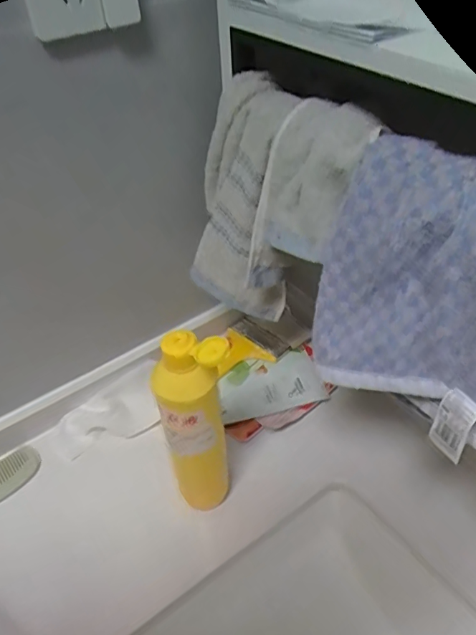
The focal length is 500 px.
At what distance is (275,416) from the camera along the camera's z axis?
59.1cm

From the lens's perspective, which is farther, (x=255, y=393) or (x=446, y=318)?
(x=255, y=393)

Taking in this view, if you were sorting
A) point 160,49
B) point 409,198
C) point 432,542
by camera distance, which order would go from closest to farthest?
point 409,198
point 160,49
point 432,542

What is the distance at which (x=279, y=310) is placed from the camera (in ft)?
1.730

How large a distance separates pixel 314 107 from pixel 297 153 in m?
0.039

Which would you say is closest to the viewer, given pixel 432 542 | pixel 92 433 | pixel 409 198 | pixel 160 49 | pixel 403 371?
pixel 409 198

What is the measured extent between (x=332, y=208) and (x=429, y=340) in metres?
0.119

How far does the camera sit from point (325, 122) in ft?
1.211

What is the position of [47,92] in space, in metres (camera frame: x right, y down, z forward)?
(-0.109, -0.129, 0.286)

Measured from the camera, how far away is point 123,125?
1.375ft

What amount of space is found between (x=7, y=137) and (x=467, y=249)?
27.3 centimetres

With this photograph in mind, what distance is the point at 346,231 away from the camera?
358mm

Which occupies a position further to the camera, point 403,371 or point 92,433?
point 92,433

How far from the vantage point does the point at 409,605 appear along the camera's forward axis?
0.514m

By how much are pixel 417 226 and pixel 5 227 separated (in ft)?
1.048

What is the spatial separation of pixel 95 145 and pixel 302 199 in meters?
0.173

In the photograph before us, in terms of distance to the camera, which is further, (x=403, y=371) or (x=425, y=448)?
(x=425, y=448)

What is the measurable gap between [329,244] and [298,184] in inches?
2.10

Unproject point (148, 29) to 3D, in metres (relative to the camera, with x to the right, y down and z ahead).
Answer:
(-0.073, -0.235, 0.405)

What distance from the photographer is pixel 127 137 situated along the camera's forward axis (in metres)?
0.433

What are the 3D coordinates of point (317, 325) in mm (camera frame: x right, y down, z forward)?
(63, 6, 397)

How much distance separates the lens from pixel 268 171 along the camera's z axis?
1.353 ft

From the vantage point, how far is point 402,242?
0.330 metres
